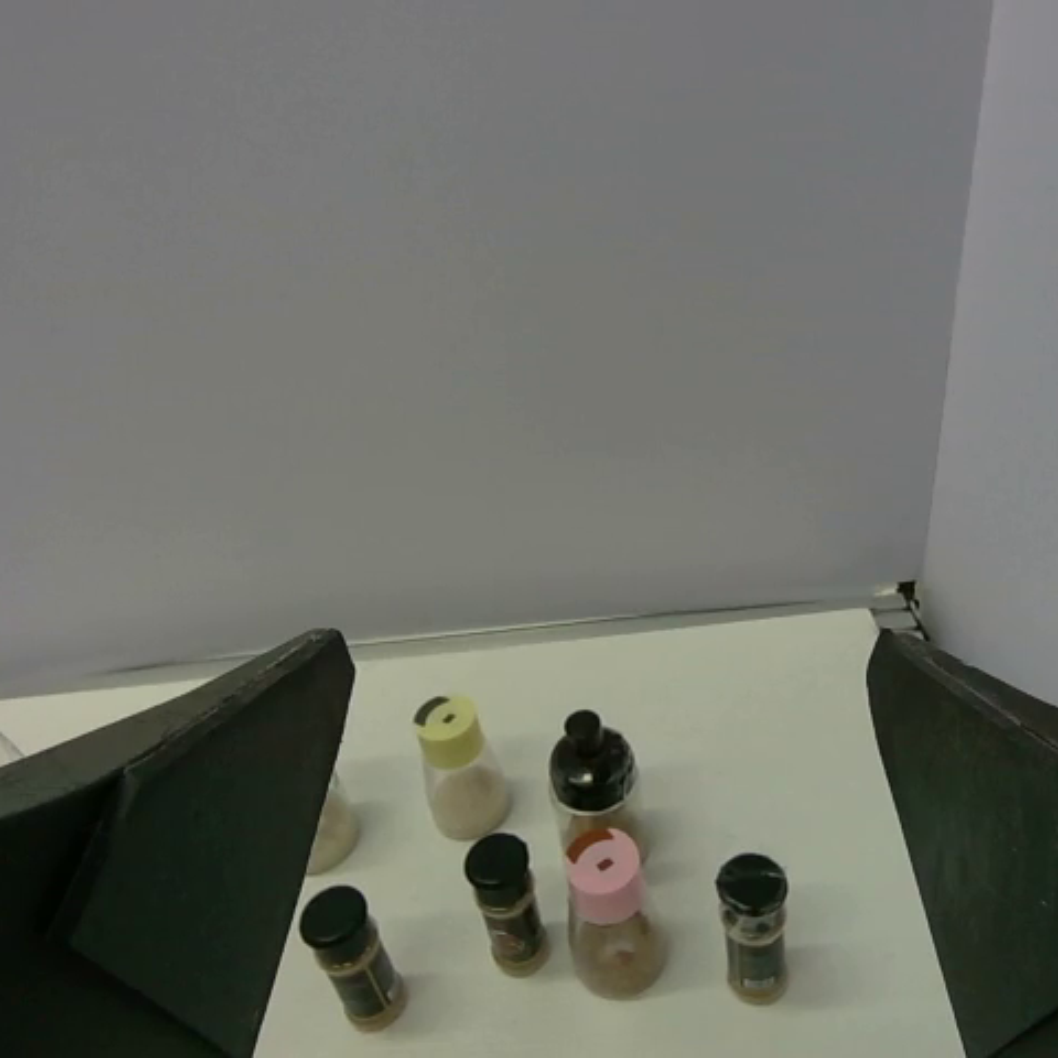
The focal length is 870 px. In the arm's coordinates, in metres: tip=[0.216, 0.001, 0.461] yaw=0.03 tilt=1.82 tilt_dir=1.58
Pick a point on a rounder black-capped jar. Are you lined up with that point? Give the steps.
Rounder black-capped jar: at (338, 931)
Where the gripper would land if lowered vertically: below the picture
Error right in the picture ≈ -0.197 m
Error up in the picture ≈ 0.167 m
Picture right, in the arm's axes = (cos(yaw), sin(yaw)) = (cos(0.03), sin(0.03)) = (1.000, 0.030)
Picture up, in the arm's axes = (-sin(yaw), cos(yaw)) = (-0.030, 1.000)
Move = error right × picture right + error up × picture up = -0.197 × (1.000, 0.030) + 0.167 × (-0.030, 1.000) = (-0.202, 0.161) m
Target = tip + move = (0.216, 0.001) + (-0.202, 0.161) = (0.014, 0.162) m
Length of the move = √((-0.202)² + 0.161²) = 0.258 m
Lined up (within 0.02 m)? 0.258 ≥ 0.02, so no
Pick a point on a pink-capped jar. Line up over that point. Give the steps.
Pink-capped jar: at (618, 937)
Where the gripper would land if lowered vertically: below the picture
Error right in the picture ≈ -0.038 m
Error up in the picture ≈ 0.183 m
Picture right, in the arm's axes = (cos(yaw), sin(yaw)) = (cos(0.03), sin(0.03)) = (1.000, 0.030)
Picture up, in the arm's axes = (-sin(yaw), cos(yaw)) = (-0.030, 1.000)
Move = error right × picture right + error up × picture up = -0.038 × (1.000, 0.030) + 0.183 × (-0.030, 1.000) = (-0.043, 0.182) m
Target = tip + move = (0.216, 0.001) + (-0.043, 0.182) = (0.173, 0.183) m
Length of the move = √((-0.043)² + 0.182²) = 0.187 m
Lined up to begin with (within 0.02 m)? 0.187 ≥ 0.02, so no
